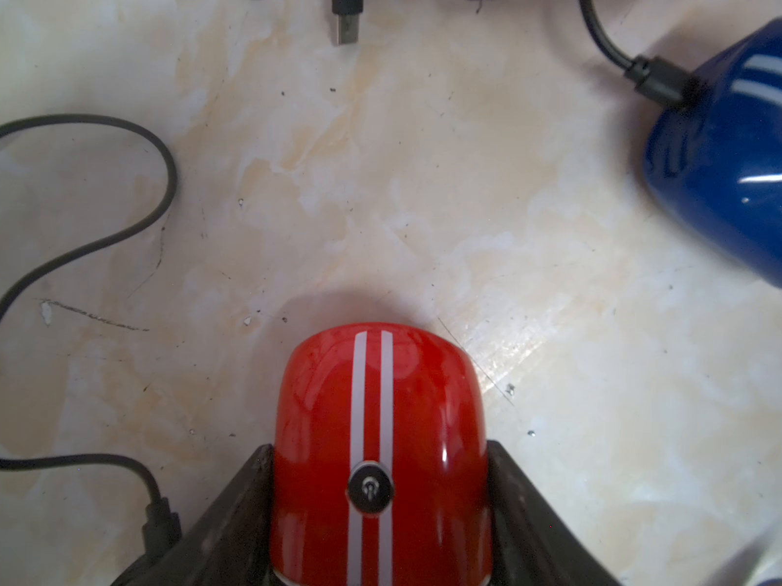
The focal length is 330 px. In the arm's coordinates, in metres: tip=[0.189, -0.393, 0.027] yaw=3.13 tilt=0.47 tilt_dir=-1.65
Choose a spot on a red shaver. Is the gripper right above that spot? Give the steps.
Red shaver: pixel (411, 387)
Going straight down, the gripper lands at: (371, 468)
Gap right in the image ≈ 0.009 m
Gap up in the image ≈ 0.028 m
Image right, in the arm's axes = (cos(yaw), sin(yaw)) = (cos(3.13), sin(3.13)) = (-1.000, 0.012)
Image up, in the arm's axes = (-sin(yaw), cos(yaw)) = (-0.012, -1.000)
Move = gap right × image right + gap up × image up = 0.009 × (-1.000, 0.012) + 0.028 × (-0.012, -1.000) = (-0.009, -0.028) m
Target = tip + move = (0.189, -0.393) + (-0.009, -0.028) = (0.180, -0.421) m
Length of the move = √((-0.009)² + (-0.028)²) = 0.029 m
Lined up (within 0.02 m)? 0.029 ≥ 0.02, so no
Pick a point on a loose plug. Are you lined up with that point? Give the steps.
Loose plug: pixel (345, 28)
Going straight down, the gripper lands at: (371, 468)
Gap right in the image ≈ -0.007 m
Gap up in the image ≈ 0.128 m
Image right, in the arm's axes = (cos(yaw), sin(yaw)) = (cos(3.13), sin(3.13)) = (-1.000, 0.012)
Image up, in the arm's axes = (-sin(yaw), cos(yaw)) = (-0.012, -1.000)
Move = gap right × image right + gap up × image up = -0.007 × (-1.000, 0.012) + 0.128 × (-0.012, -1.000) = (0.005, -0.128) m
Target = tip + move = (0.189, -0.393) + (0.005, -0.128) = (0.194, -0.521) m
Length of the move = √(0.005² + (-0.128)²) = 0.128 m
Lined up (within 0.02 m)? 0.128 ≥ 0.02, so no
